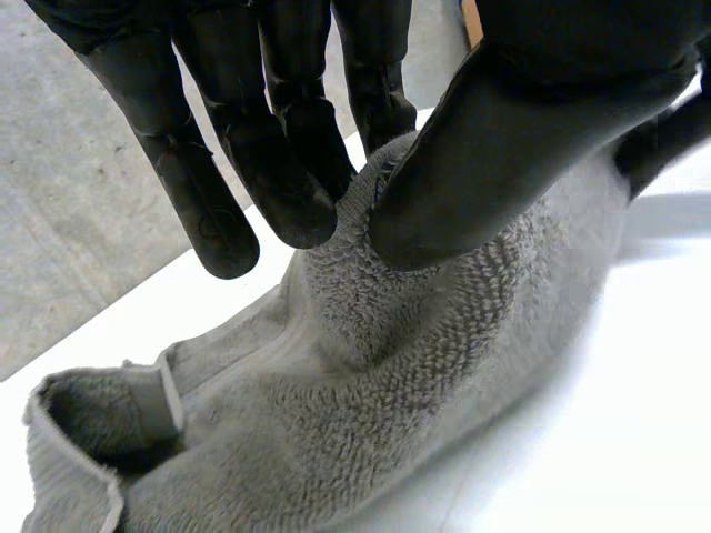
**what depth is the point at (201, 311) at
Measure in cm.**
47.8

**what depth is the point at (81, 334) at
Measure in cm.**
53.4

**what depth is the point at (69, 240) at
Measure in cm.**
54.3

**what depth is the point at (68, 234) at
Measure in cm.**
54.2

